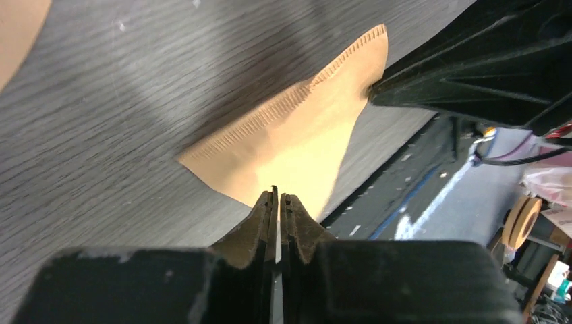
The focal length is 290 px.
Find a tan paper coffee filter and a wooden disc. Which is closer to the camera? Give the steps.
Tan paper coffee filter: at (280, 148), depth ≈ 16.9 cm
Wooden disc: at (529, 214), depth ≈ 60.6 cm
Compare the depths: 16.9 < 60.6
Closer to the camera: tan paper coffee filter
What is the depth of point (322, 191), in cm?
22.2
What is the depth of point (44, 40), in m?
0.10
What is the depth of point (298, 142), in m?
0.17
